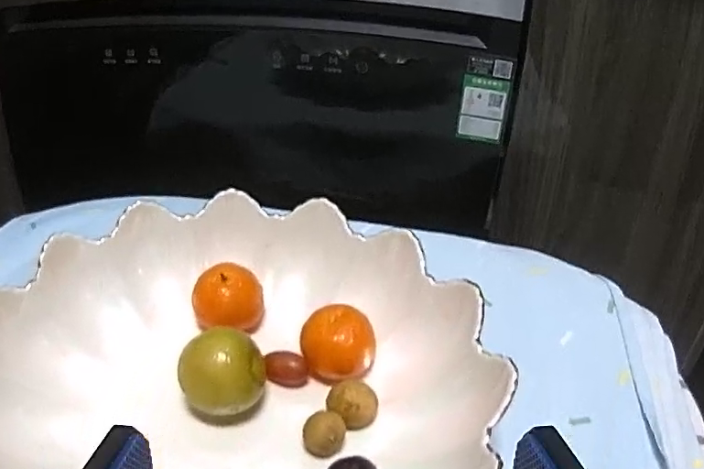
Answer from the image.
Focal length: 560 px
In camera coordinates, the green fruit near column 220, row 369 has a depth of 11.1 inches.
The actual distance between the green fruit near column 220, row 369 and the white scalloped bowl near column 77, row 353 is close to 4.2 inches.
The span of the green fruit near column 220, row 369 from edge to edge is 1.8 inches.
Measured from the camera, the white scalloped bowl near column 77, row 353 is 12.5 inches away.
